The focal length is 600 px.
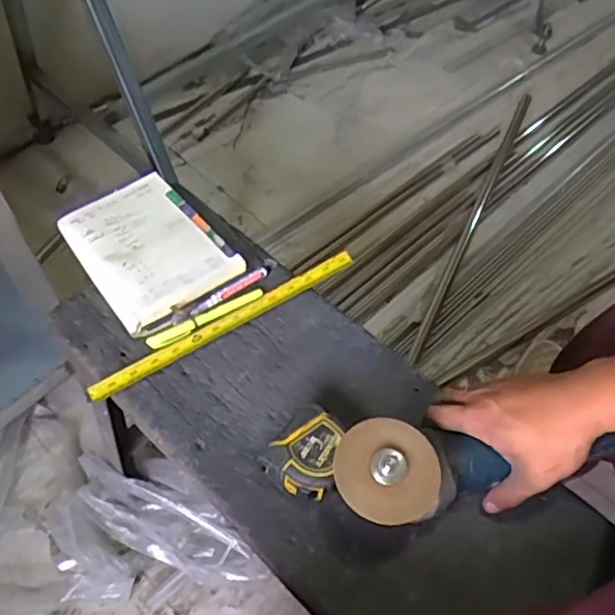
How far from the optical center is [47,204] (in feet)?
4.44

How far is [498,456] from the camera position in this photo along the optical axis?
535 millimetres

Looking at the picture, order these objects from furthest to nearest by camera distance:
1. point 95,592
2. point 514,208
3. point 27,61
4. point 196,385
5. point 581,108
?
point 581,108
point 514,208
point 27,61
point 95,592
point 196,385

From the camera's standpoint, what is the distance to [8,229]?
69.6cm

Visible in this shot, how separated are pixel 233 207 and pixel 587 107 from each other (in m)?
0.90

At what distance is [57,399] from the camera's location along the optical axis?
1.05m

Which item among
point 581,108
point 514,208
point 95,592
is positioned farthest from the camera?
point 581,108

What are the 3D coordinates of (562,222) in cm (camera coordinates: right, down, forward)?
(54.5, -18.2, 128.7)

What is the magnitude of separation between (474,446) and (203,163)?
102.3 centimetres

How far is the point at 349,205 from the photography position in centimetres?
134.7

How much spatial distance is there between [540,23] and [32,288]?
4.797 ft

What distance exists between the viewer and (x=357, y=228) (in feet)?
4.33

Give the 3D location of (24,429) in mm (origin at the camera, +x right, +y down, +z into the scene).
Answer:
(-481, 207, 1023)

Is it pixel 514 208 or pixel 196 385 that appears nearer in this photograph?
pixel 196 385

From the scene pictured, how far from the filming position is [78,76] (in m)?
1.15

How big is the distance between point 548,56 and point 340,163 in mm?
647

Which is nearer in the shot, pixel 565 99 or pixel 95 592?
pixel 95 592

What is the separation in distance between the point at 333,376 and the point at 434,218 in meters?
0.74

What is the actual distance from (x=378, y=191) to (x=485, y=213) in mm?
238

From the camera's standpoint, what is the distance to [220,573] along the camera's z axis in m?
0.85

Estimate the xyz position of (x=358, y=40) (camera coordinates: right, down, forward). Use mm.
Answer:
(137, -712, 1610)

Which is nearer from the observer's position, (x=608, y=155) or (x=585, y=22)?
(x=608, y=155)

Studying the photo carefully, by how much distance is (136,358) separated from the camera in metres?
0.66
